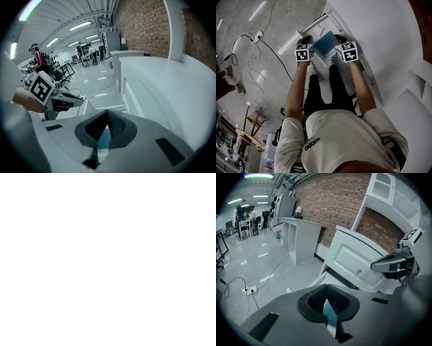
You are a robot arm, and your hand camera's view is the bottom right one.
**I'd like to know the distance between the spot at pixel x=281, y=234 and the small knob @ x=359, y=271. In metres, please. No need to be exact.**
About 1.71 metres

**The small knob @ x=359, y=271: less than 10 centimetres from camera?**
No

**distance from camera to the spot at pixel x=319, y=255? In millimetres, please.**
About 1186 millimetres

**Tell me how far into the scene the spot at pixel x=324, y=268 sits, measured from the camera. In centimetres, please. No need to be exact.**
About 42 centimetres

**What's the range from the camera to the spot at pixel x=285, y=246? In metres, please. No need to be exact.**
About 1.19 metres

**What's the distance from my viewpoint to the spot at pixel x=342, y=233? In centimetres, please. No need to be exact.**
About 23 centimetres

